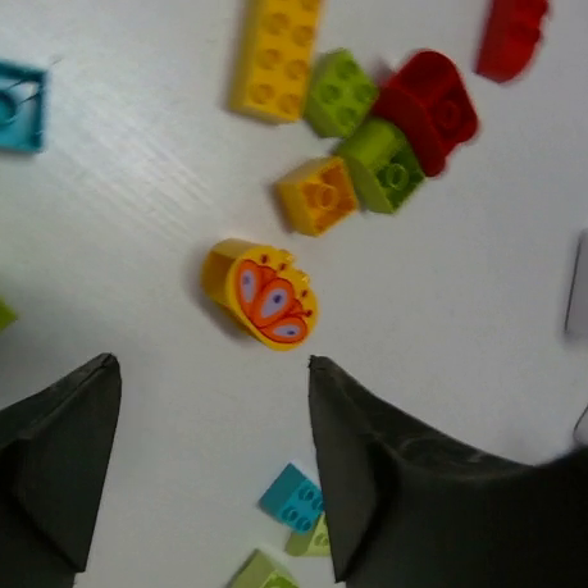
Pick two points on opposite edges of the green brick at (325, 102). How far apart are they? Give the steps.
Real size ≈ 3.7 cm
Opposite edges: (305, 118), (364, 73)
Apparent size = √((364 - 305)² + (118 - 73)²) = 74 px
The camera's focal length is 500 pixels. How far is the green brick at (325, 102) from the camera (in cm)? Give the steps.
Distance = focal length · real size / apparent size = 500 · 3.7 / 74 = 25.0 cm
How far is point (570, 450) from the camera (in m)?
0.508
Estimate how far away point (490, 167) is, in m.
0.353
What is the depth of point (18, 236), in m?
0.224
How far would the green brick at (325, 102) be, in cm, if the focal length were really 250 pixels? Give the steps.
Distance = focal length · real size / apparent size = 250 · 3.7 / 74 = 12.5 cm
